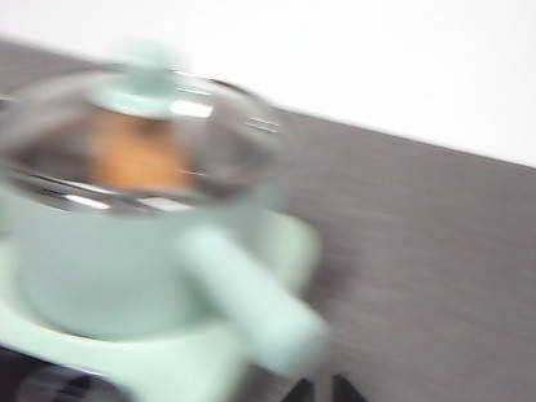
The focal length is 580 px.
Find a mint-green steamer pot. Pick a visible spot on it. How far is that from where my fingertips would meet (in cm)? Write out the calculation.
Where the fingertips would meet: pixel (324, 397), depth: about 12.3 cm
Mint-green steamer pot: pixel (118, 265), depth: about 28.0 cm
Forward = object depth - fingertip depth = 28.0 - 12.3 = 15.7 cm
Right of the fingertips: about -9.7 cm
Down from the fingertips: about -2.6 cm
Distance = sqrt(forward^2 + right^2 + down^2) = sqrt(15.7^2 + (-9.7)^2 + (-2.6)^2) = 18.6 cm
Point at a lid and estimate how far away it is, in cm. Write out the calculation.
Pixel: (137, 135)
Opposite edges: (10, 179), (257, 97)
Size in pixels = sqrt((257 - 10)^2 + (179 - 97)^2) = 260 px
Physical size: about 14.7 cm
Distance from the camera = focal length * physical size / size in pixels = 580 * 14.7 / 260 = 32.8 cm
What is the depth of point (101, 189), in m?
0.263
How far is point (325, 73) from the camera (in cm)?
70.6
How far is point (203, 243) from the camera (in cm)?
28.2
